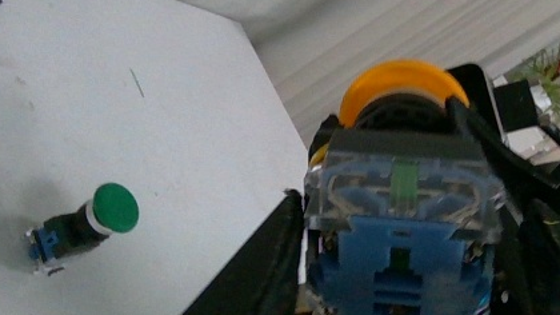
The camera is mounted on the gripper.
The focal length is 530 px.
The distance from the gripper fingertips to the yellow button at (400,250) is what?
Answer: 13 millimeters
